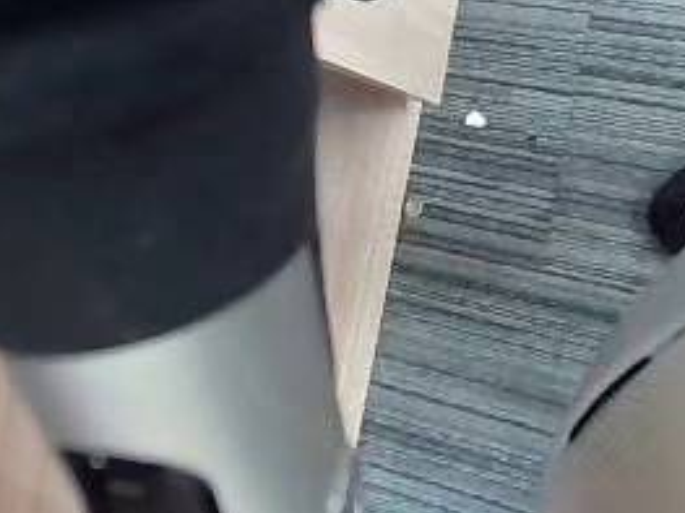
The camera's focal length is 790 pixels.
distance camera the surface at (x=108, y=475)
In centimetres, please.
6.9

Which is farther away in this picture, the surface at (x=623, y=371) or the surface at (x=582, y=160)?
surface at (x=582, y=160)

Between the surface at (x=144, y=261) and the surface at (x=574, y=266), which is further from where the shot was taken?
surface at (x=574, y=266)

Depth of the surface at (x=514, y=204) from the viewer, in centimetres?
60.8

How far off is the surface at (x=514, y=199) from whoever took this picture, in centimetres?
60.8

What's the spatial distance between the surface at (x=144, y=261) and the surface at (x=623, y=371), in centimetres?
12.7

